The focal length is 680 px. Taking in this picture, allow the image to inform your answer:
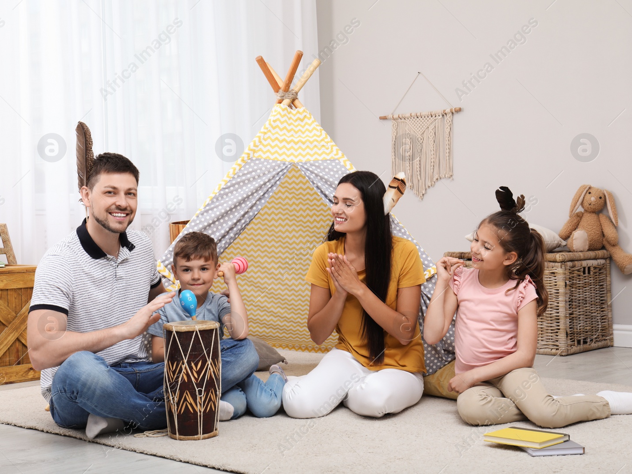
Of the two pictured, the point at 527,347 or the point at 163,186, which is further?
the point at 163,186

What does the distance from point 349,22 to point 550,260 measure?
88.1 inches

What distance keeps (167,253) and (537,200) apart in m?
2.16

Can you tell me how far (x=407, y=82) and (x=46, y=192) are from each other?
7.28 ft

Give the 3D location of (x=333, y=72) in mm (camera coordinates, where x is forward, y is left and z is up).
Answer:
(4683, -119, 1126)

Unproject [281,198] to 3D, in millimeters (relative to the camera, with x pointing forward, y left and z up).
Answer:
(2776, 141, 157)

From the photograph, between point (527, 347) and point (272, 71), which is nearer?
point (527, 347)

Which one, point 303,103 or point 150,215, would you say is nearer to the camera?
point 150,215

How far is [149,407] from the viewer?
5.95 ft

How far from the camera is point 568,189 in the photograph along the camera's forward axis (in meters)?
3.54

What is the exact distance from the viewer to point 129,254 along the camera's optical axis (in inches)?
77.1

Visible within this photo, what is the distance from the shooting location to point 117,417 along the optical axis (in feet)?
5.94

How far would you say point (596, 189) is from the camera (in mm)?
3373

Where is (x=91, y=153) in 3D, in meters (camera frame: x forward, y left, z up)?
(2.06, 0.68, 0.25)

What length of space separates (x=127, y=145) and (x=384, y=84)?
170cm

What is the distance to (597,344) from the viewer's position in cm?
332

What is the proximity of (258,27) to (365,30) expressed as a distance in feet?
2.33

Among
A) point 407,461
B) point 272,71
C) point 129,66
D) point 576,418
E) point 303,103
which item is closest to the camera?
point 407,461

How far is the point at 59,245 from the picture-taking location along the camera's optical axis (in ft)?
6.05

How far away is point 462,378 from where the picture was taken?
79.0 inches

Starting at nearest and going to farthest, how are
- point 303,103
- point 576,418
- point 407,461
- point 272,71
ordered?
point 407,461 → point 576,418 → point 272,71 → point 303,103

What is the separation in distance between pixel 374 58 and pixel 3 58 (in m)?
2.26

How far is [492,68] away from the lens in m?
3.82
